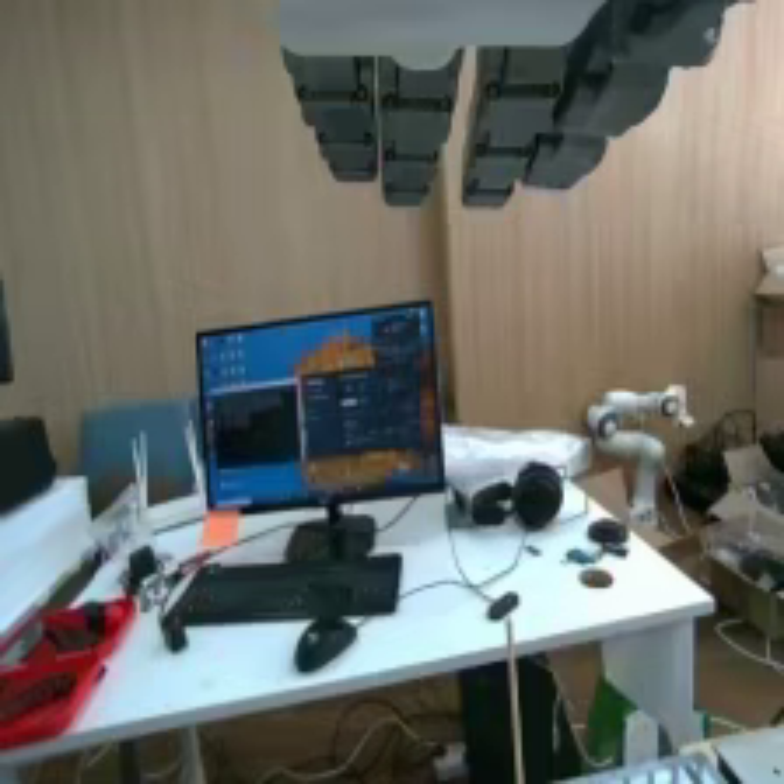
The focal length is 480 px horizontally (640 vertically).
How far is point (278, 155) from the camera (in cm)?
263.3
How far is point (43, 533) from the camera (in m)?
1.114
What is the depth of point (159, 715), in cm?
70.2
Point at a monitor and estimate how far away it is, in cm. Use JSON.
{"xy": [334, 411], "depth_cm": 107.7}
